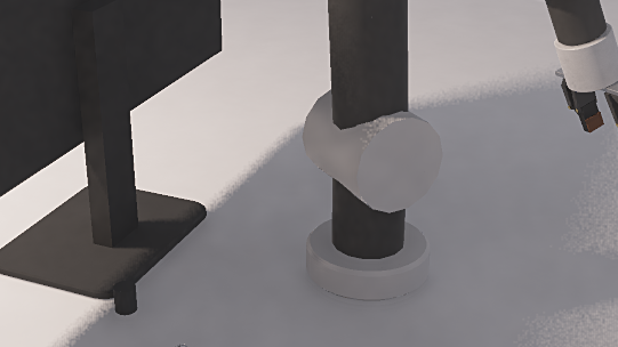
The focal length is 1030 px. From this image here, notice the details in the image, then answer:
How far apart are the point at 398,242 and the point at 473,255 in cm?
11.4

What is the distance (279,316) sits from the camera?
3.363ft

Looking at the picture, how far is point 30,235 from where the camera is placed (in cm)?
114.9

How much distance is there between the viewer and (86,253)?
1.113 meters

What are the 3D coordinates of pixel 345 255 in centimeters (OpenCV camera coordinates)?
(3.8, 8.4, 106.5)

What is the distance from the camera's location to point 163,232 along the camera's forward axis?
1.158 meters

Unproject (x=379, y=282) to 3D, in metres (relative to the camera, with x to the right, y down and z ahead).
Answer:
(0.071, 0.110, 1.039)

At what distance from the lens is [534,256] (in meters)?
1.135

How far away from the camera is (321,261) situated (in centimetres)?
105.7

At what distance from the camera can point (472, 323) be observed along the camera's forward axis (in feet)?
3.337

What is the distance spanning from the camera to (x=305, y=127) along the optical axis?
1059 millimetres
